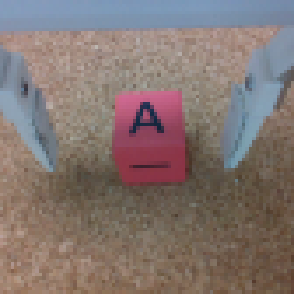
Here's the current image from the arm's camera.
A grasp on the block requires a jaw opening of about 3.2 centimetres.
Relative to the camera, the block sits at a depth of 16.5 centimetres.
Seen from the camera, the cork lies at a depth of 18.0 centimetres.
